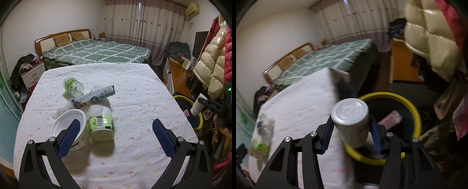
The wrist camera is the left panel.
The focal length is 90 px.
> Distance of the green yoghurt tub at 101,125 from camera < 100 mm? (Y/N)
N
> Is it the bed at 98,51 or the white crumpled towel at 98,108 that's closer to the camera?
The white crumpled towel
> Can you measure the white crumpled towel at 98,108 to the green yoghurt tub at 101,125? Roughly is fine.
Approx. 43 mm
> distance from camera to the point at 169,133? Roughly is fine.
Approx. 75 mm
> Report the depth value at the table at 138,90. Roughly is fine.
Approx. 340 mm
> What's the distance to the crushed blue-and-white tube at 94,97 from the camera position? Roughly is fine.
Approx. 201 mm
